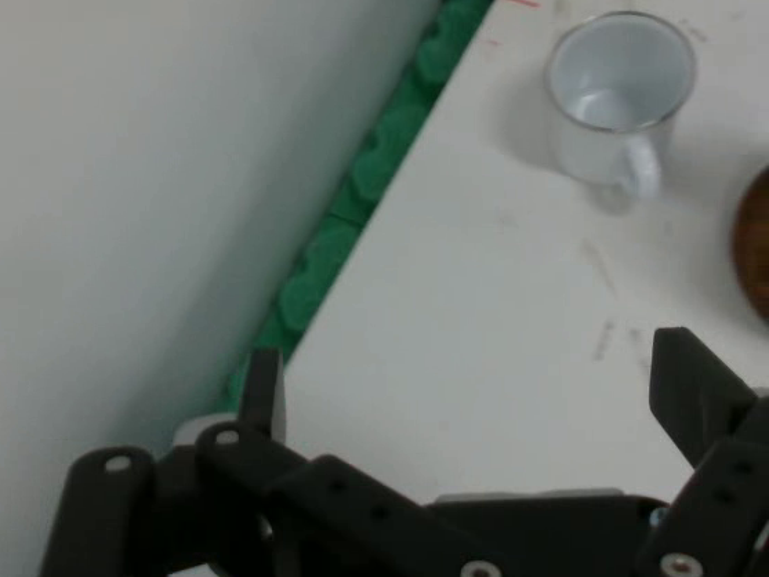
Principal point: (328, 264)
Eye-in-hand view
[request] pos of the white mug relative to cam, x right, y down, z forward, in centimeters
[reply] [19.5, -12.8, 56.1]
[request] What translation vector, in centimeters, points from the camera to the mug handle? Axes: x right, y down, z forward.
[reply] [18.5, -5.3, 49.6]
